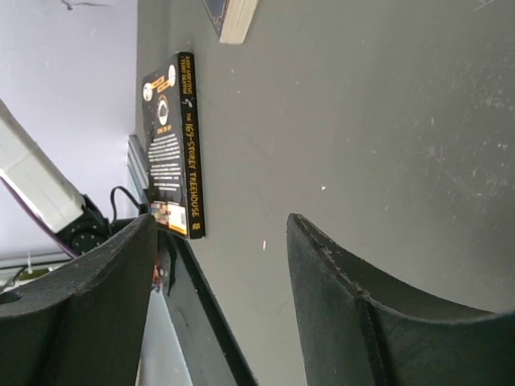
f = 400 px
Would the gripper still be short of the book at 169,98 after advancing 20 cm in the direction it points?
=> yes
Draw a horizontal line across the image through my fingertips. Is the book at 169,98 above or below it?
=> above
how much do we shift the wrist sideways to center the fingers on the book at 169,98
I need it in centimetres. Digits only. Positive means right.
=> -6.5
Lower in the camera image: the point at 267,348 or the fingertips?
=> the point at 267,348
